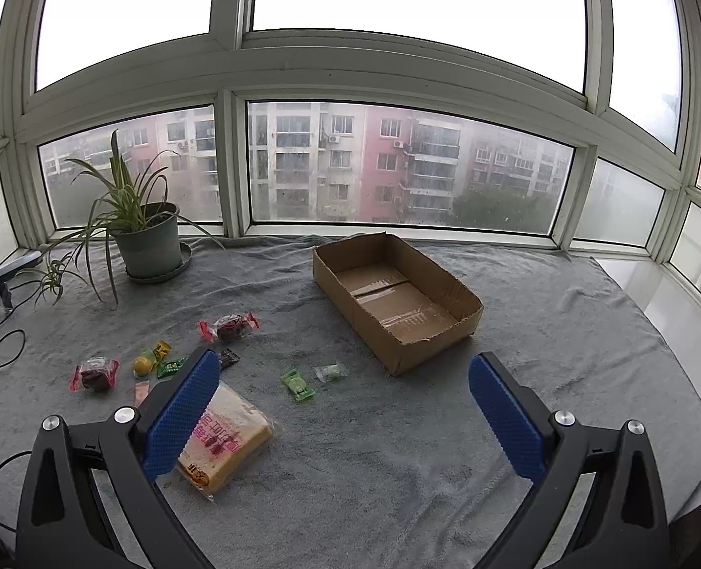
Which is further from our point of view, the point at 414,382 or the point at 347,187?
the point at 347,187

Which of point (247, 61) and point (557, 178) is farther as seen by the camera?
point (557, 178)

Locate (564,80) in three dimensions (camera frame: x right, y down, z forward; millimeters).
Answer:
(555, -506, 490)

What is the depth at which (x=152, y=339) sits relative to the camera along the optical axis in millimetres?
378

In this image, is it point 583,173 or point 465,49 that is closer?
point 465,49

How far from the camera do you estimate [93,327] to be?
1.207ft

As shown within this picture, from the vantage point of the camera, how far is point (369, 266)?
57.7 centimetres

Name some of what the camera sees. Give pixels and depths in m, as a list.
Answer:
- cardboard box (396,295): 0.512 m
- grey blanket (389,471): 0.267 m

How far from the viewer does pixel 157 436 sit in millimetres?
62

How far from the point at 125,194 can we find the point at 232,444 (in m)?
0.447

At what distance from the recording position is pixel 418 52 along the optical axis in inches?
17.72

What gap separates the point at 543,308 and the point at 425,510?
0.446 m

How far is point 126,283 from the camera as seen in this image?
47.3cm

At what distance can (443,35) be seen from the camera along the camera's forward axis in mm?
450

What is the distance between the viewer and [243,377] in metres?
0.354

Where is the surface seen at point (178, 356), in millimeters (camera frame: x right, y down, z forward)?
(-236, 103, 362)

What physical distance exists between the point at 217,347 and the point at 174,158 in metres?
0.453

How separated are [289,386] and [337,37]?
59.7 centimetres
